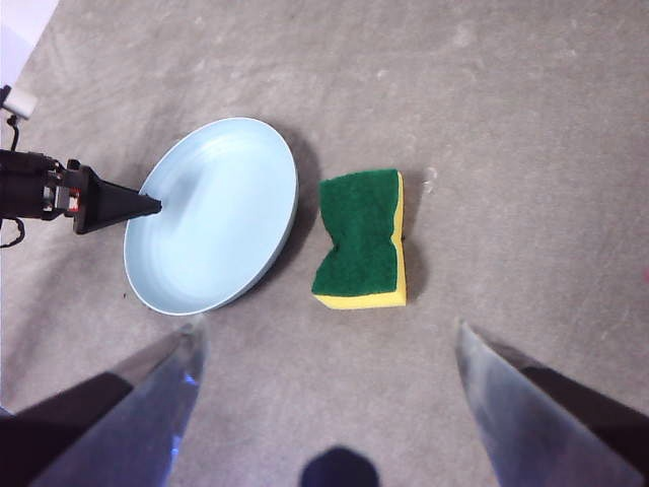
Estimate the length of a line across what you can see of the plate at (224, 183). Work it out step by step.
True span ≈ 19.6 cm
Opposite edges: (151, 308), (271, 128)
Apparent span = √((271 - 151)² + (308 - 128)²) = 216 px
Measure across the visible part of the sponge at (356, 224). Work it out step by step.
True span ≈ 10.3 cm
Opposite edges: (355, 172), (359, 307)
Apparent span = √((359 - 355)² + (307 - 172)²) = 135 px
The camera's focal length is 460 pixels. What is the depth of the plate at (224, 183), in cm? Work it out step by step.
Distance from the camera = focal length × true span / apparent span = 460 × 19.6 / 216 = 41.7 cm
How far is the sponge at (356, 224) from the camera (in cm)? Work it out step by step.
Distance from the camera = focal length × true span / apparent span = 460 × 10.3 / 135 = 35.1 cm
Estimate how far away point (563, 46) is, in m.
0.351
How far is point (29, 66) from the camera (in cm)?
78.7
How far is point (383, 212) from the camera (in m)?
0.342
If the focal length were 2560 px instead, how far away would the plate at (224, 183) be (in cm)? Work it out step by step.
Distance from the camera = focal length × true span / apparent span = 2560 × 19.6 / 216 = 232.3 cm
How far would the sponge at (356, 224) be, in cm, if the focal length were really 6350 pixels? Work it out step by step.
Distance from the camera = focal length × true span / apparent span = 6350 × 10.3 / 135 = 484.5 cm
